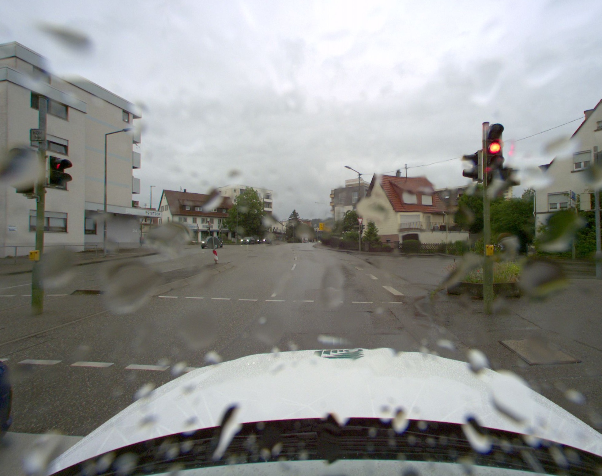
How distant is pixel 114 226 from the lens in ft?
104

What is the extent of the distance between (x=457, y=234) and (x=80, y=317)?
32199mm

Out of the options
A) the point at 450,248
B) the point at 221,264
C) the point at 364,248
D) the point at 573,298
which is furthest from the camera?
the point at 364,248

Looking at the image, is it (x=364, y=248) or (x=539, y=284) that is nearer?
(x=539, y=284)

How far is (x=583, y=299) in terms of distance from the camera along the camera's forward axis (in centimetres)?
549

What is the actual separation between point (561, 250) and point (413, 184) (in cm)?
1906

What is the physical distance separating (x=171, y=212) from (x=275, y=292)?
70975 mm

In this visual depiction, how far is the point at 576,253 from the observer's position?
17.4 meters

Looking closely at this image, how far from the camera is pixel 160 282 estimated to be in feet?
31.1

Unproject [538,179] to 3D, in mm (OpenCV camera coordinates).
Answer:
(18625, -4542, 21261)

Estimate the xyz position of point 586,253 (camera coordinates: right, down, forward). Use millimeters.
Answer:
(18450, 987, 17185)

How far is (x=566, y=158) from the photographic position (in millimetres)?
20123

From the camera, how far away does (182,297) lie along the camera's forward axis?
7929 millimetres

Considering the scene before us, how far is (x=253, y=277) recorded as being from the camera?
37.3 feet

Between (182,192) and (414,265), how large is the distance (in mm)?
74882

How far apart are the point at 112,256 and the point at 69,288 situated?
14.7m

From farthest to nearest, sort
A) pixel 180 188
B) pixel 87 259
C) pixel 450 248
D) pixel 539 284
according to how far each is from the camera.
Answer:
pixel 180 188 > pixel 450 248 > pixel 87 259 > pixel 539 284

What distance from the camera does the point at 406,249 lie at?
90.9 feet

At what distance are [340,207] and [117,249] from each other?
44.6m

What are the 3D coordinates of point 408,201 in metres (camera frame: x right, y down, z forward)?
(12.46, -4.16, 32.79)

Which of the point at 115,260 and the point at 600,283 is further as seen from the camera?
the point at 115,260

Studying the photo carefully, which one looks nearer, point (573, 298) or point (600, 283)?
point (573, 298)

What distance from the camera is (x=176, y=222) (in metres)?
73.5
